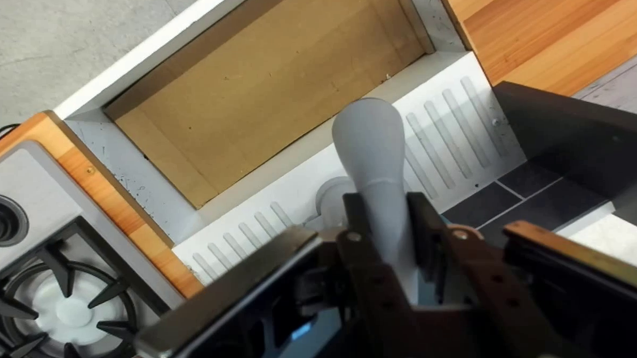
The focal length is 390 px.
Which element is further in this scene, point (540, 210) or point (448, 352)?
point (540, 210)

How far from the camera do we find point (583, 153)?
0.870 feet

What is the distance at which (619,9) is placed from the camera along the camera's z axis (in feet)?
1.04

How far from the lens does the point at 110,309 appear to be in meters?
0.35

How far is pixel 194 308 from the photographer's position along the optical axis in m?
0.09

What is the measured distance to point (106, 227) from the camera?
1.139ft

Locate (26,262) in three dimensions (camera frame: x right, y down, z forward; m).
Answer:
(-0.254, 0.073, 0.345)

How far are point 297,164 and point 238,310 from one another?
0.891 ft

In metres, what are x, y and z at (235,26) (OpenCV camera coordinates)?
(-0.083, -0.154, 0.395)

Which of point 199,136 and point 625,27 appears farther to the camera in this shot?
point 199,136

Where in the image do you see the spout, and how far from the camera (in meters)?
(384,193), 0.160 meters

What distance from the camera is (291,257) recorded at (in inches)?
4.45

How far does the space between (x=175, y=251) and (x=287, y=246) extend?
28.3cm

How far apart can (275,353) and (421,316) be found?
41 millimetres

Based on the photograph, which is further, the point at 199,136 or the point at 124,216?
the point at 199,136

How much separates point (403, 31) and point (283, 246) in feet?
1.19

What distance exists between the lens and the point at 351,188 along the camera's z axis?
34.9 cm

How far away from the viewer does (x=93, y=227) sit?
341 millimetres
